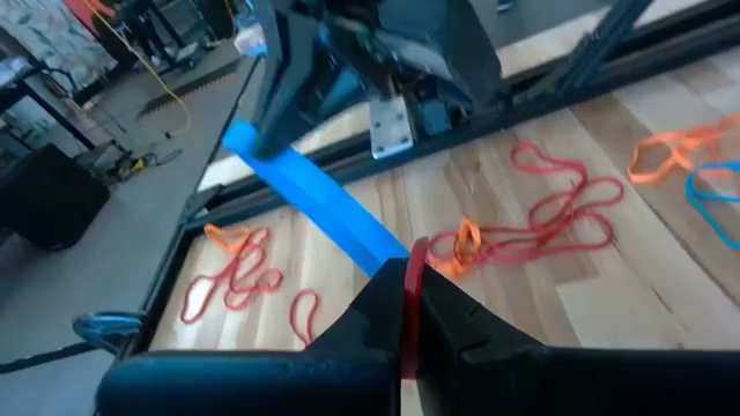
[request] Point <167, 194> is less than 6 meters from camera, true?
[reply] yes
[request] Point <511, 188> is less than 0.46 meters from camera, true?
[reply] yes
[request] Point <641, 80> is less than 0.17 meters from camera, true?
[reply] no
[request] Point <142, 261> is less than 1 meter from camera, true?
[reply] no
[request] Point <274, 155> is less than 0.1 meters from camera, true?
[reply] no
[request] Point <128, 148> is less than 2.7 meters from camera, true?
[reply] no
